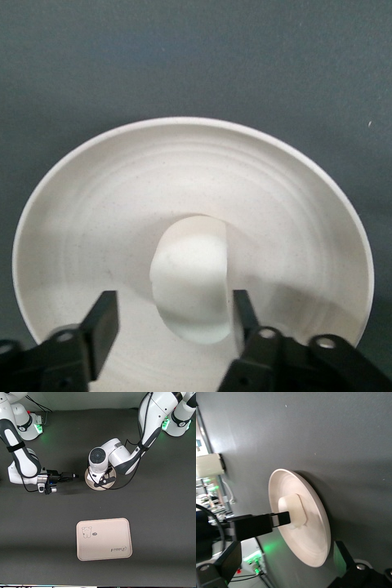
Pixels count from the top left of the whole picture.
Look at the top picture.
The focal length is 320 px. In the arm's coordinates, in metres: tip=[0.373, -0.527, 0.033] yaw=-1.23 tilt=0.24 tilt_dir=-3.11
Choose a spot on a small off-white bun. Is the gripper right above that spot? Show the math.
Small off-white bun: at (191, 278)
Spot straight below the gripper: (175, 319)
Offset right in the picture ~ 0.010 m
Offset up in the picture ~ 0.024 m
Picture right, in the arm's axes = (cos(yaw), sin(yaw)) = (cos(-1.23), sin(-1.23)) = (0.334, -0.942)
Picture up, in the arm's axes = (-sin(yaw), cos(yaw)) = (0.942, 0.334)
Move = offset right * picture right + offset up * picture up = 0.010 * (0.334, -0.942) + 0.024 * (0.942, 0.334) = (0.026, -0.001) m
New position = tip + move = (0.373, -0.527) + (0.026, -0.001) = (0.399, -0.528) m
Distance to move = sqrt(0.026**2 + (-0.001)**2) = 0.026 m
Lined up (within 0.02 m)? 0.026 >= 0.02, so no
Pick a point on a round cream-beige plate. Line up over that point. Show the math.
Round cream-beige plate: at (79, 212)
Spot straight below the gripper: (175, 319)
Offset right in the picture ~ -0.056 m
Offset up in the picture ~ 0.048 m
Picture right, in the arm's axes = (cos(yaw), sin(yaw)) = (cos(-1.23), sin(-1.23)) = (0.334, -0.942)
Picture up, in the arm's axes = (-sin(yaw), cos(yaw)) = (0.942, 0.334)
Move = offset right * picture right + offset up * picture up = -0.056 * (0.334, -0.942) + 0.048 * (0.942, 0.334) = (0.027, 0.069) m
New position = tip + move = (0.373, -0.527) + (0.027, 0.069) = (0.400, -0.458) m
Distance to move = sqrt(0.027**2 + 0.069**2) = 0.074 m
Lined up before the move (within 0.02 m)? 0.074 >= 0.02, so no
